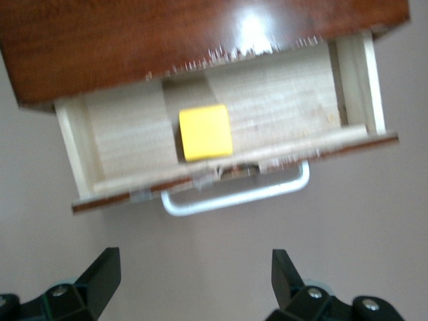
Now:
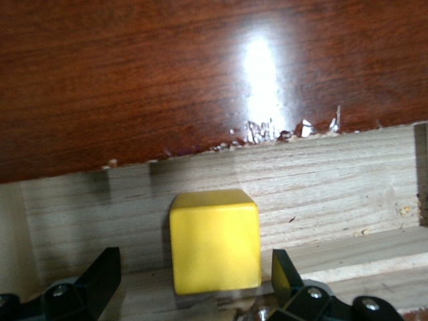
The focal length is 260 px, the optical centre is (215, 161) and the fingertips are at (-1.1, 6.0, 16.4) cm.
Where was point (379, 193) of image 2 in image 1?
[312, 107]
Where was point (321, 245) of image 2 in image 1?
[275, 141]
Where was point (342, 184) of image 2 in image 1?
[287, 103]
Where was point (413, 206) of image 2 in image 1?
[335, 114]
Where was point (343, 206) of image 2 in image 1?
[289, 118]
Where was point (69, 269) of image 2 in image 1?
[122, 167]
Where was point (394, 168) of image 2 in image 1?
[320, 90]
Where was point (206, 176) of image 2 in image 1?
[200, 103]
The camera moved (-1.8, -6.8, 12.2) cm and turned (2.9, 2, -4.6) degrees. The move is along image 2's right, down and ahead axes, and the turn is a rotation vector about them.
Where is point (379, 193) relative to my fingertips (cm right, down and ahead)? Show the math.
In image 1: (312, 107)
Lens distortion: small
Without the rotation = (312, 107) rotated by (-2.9, -2, 4.6) degrees = (304, 129)
Shift in x = 304 - 379 = -75 px
Pixels from centre = 304 - 215 = 89 px
Depth = (focal length × move right - pixels from centre × move ahead) / shift = (260 × (-1.8) - 89 × 12.2) / (-75) = (-468 - 1085.8) / (-75) = -1553.8 / (-75) = 20.7 cm
Right of the camera ≈ 13.2 cm
Down from the camera ≈ 2.6 cm
Offset = (right, down, depth) - fingertips = (13.2, 2.6, 20.7) - (-1.1, 6.0, 16.4) = (14.3, -3.4, 4.3) cm
If I closed now, would that point be between the fingertips? no
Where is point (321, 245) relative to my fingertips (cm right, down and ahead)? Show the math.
In image 1: (275, 141)
Lens distortion: small
Without the rotation = (275, 141) rotated by (-2.9, -2, 4.6) degrees = (266, 159)
Shift in y = 159 - 245 = -86 px
Pixels from centre = 159 - 161 = -2 px
Depth = (focal length × move down - pixels from centre × move ahead) / shift = (260 × (-6.8) - (-2) × 12.2) / (-86) = (-1768 - (-24.4)) / (-86) = -1743.6 / (-86) = 20.3 cm
Right of the camera = (x - centre x) × depth / focal length = (321 - 215) × 20.3 / 260 = 8.3 cm
Down from the camera = (y - centre y) × depth / focal length = (245 - 161) × 20.3 / 260 = 6.6 cm
Offset = (right, down, depth) - fingertips = (8.3, 6.6, 20.3) - (-1.1, 6.0, 16.4) = (9.4, 0.6, 3.9) cm
If I closed now, would that point be between the fingertips? no
